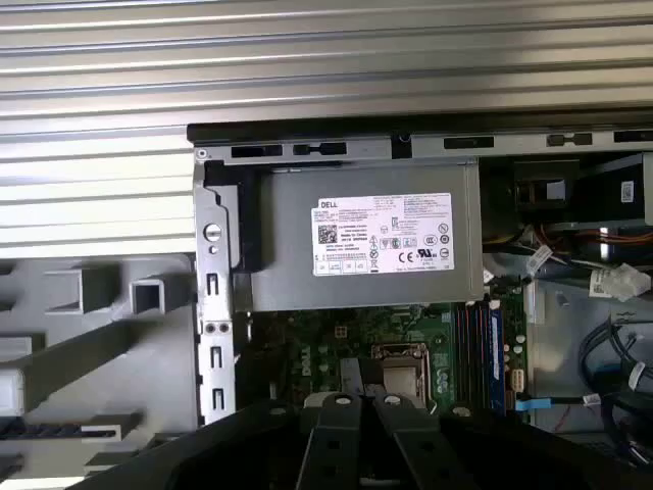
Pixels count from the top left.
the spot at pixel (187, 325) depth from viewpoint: 14.8 in.
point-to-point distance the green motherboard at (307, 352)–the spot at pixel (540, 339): 8.7 in.
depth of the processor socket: 14.3 in.
